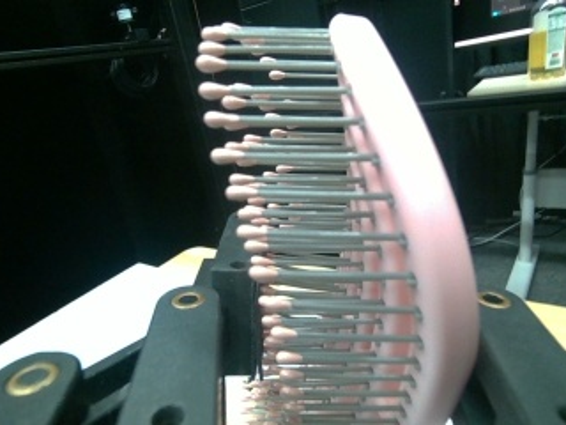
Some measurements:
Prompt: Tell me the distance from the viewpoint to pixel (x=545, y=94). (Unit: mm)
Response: 796 millimetres

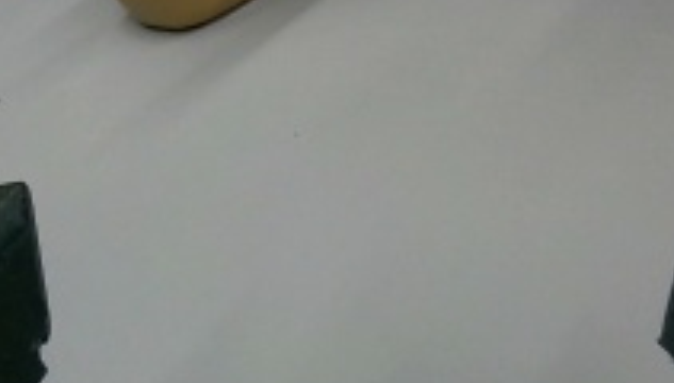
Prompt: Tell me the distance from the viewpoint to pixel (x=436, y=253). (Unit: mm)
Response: 187 millimetres

